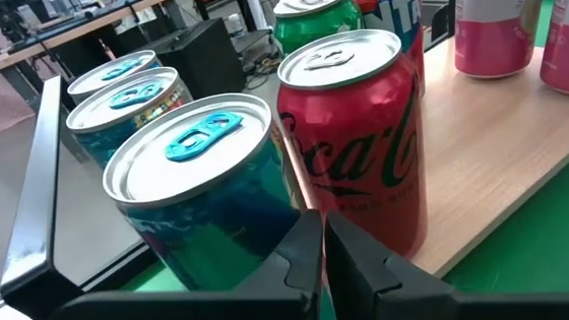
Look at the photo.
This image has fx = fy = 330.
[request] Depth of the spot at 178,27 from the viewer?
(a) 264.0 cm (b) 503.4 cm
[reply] (a)
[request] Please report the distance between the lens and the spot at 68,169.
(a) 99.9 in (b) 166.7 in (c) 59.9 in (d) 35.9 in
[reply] (a)
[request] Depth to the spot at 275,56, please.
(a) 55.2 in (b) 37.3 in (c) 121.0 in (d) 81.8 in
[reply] (c)
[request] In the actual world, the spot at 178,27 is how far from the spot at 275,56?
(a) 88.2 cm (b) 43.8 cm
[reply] (a)
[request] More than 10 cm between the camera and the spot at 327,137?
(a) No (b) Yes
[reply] (b)
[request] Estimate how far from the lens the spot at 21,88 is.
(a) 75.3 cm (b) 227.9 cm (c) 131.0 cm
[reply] (b)
